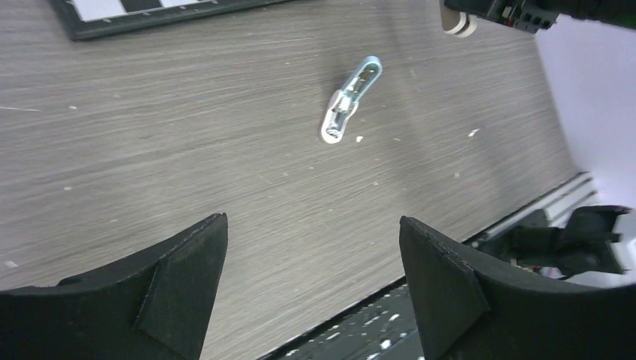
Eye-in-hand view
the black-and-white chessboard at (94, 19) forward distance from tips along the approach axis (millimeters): 212
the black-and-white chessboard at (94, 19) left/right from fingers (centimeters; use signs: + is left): 19.7
